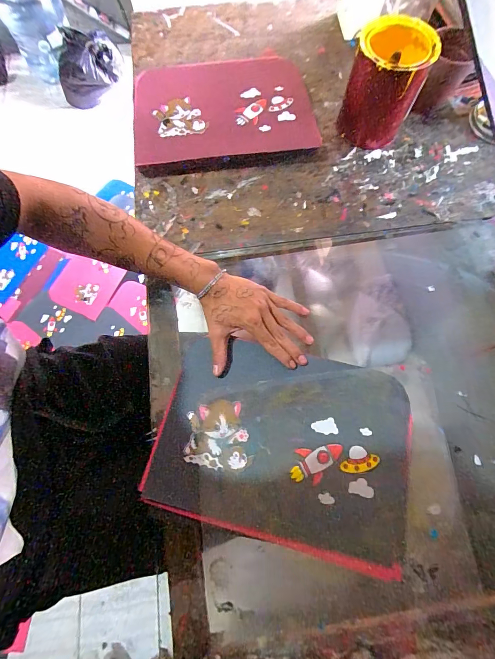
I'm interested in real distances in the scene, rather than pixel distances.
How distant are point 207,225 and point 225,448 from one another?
13.27 inches

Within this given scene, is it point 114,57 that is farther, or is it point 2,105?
point 2,105

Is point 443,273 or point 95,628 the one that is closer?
point 443,273

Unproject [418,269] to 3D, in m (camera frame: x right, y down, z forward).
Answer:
(0.262, -0.092, 0.498)

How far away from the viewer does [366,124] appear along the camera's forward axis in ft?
1.78

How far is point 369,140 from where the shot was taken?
56.6 centimetres

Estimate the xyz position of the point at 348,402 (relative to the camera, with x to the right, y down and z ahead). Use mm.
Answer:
(132, 95, 430)

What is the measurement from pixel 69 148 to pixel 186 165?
127.9cm

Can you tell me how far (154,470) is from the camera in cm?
41.2

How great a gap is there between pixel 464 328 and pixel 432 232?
0.16 m

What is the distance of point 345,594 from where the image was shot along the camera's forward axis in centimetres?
37.9

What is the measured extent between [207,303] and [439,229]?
1.277 feet

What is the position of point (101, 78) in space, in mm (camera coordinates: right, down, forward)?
(-523, -904, 1132)

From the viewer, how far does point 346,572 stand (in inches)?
15.10

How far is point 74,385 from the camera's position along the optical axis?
49.1 cm

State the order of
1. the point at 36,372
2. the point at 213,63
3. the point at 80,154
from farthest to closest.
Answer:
the point at 80,154
the point at 213,63
the point at 36,372

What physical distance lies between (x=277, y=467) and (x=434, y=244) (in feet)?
1.35

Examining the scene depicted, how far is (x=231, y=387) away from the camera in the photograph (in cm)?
43.8

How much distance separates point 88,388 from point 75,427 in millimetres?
57

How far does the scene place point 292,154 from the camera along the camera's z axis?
0.54 meters

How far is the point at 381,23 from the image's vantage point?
460 mm

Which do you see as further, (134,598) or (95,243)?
(134,598)

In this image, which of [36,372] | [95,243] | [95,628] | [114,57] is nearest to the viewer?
[95,243]
